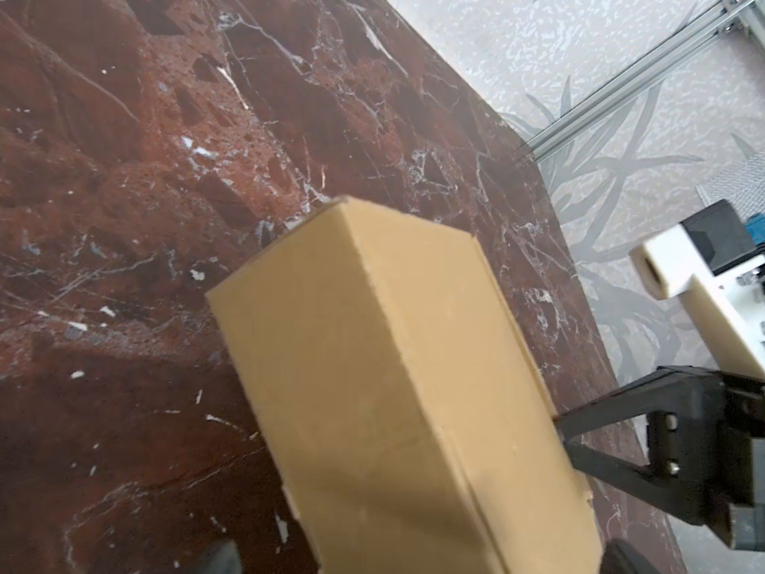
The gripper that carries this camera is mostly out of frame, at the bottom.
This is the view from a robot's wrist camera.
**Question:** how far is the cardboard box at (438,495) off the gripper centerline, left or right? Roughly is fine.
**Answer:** Right 4 mm.

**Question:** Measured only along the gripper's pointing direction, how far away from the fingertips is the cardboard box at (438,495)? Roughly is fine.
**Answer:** Approximately 16 mm.

